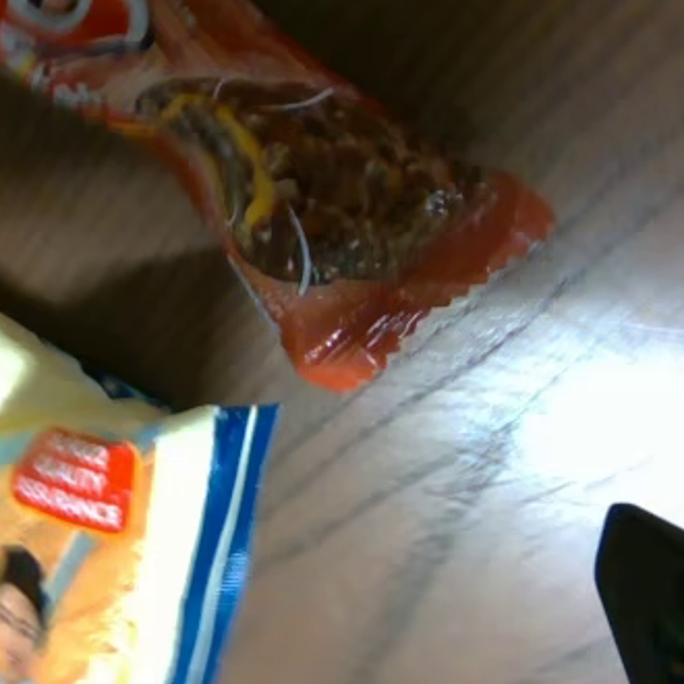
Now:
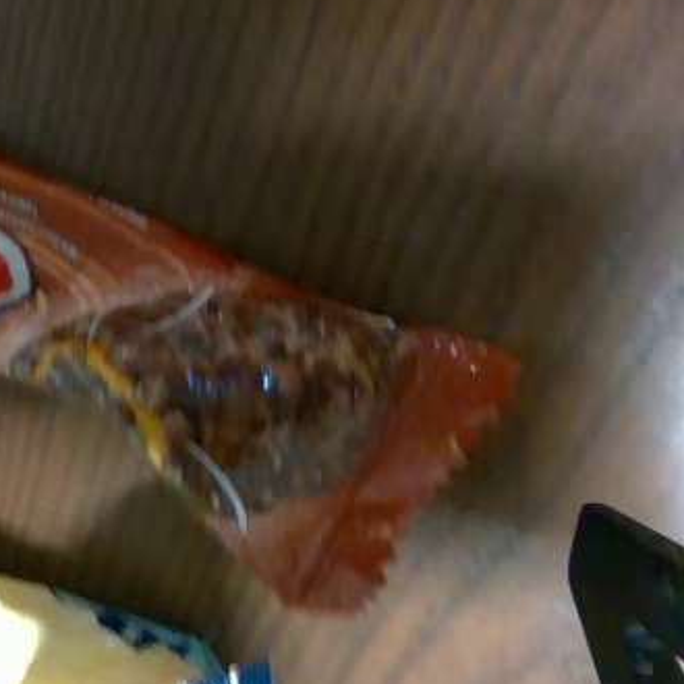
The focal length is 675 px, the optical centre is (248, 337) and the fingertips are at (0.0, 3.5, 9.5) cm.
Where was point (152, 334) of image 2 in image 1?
[279, 110]
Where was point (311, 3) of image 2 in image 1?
out of view
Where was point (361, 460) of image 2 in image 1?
[412, 263]
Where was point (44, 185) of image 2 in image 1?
out of view
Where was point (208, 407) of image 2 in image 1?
[321, 183]
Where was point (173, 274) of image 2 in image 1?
[288, 69]
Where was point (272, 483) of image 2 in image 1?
[342, 261]
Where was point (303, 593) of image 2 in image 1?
[316, 361]
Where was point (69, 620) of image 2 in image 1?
[57, 361]
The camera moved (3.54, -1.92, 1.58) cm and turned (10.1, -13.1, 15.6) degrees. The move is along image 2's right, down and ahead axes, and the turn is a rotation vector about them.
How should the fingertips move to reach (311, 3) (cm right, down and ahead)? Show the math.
Match in image 1: out of view, so can't triangulate
Depth by eye ~ 9.9 cm
Right of the camera = (x - centre x) * depth / focal length = (311 - 248) * 9.9 / 675 = 0.9 cm
Down from the camera = (y - centre y) * depth / focal length = (3 - 337) * 9.9 / 675 = -4.9 cm
From the fingertips = (right, down, depth) - fingertips = (0.9, -4.9, 9.9) - (0.0, 3.5, 9.5) = (0.9, -8.4, 0.4) cm
Between the fingers? no
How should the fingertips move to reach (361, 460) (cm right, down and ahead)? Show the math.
Match in image 1: (412, 263)
Lens distortion: small
Corrected for the turn = (412, 263) rotated by (-10.1, 13.1, -15.6) degrees = (572, 314)
Disparity in x = 572 - 361 = 211 px
Pixels from centre = 572 - 248 = 324 px
Depth = (focal length * move right - pixels from centre * move ahead) / disparity = (675 * 3.54 - 324 * 1.58) / 211 = (2389.5 - 511.92) / 211 = 1877.58 / 211 = 8.9 cm
Right of the camera = (x - centre x) * depth / focal length = (361 - 248) * 8.9 / 675 = 1.5 cm
Down from the camera = (y - centre y) * depth / focal length = (460 - 337) * 8.9 / 675 = 1.6 cm
From the fingertips = (right, down, depth) - fingertips = (1.5, 1.6, 8.9) - (0.0, 3.5, 9.5) = (1.5, -1.9, -0.6) cm
Between the fingers? no
